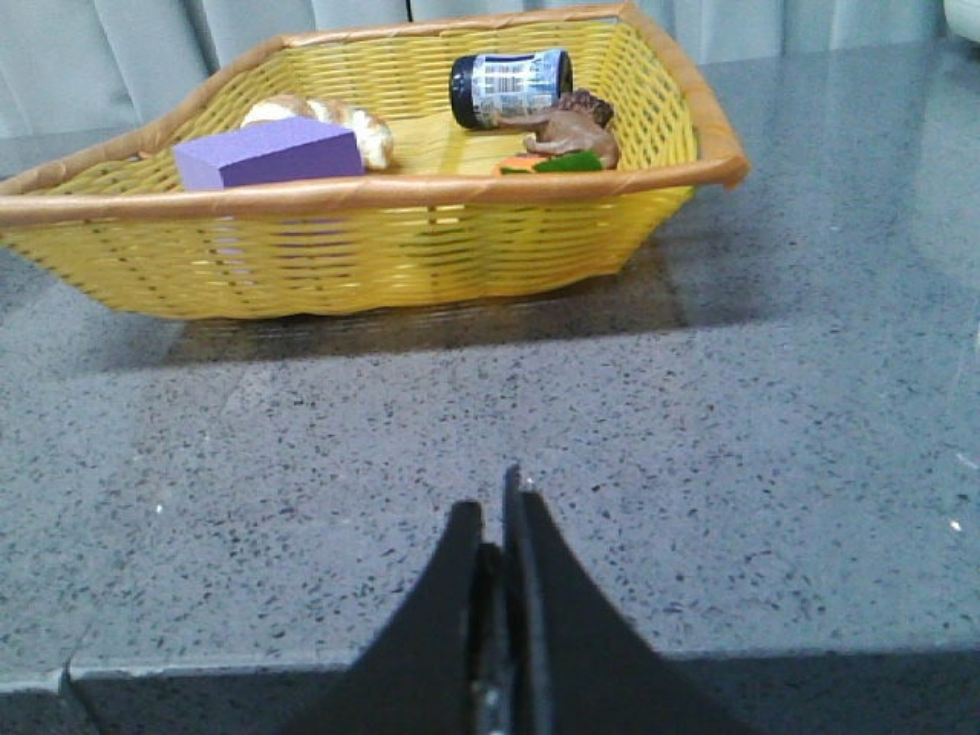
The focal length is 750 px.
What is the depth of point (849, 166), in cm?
43.3
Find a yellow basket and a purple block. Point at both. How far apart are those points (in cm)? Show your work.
Yellow basket: pixel (434, 230), depth ~ 26.9 cm
Purple block: pixel (291, 149), depth ~ 30.3 cm
Difference in the image plane ~ 7.0 cm
Depth difference = 30.3 - 26.9 = 3.4 cm
Total distance = sqrt(difference in the image plane**2 + depth difference**2) = sqrt(7.0**2 + 3.4**2) = 7.8 cm
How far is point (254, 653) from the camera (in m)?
0.19
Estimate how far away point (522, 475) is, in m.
0.23
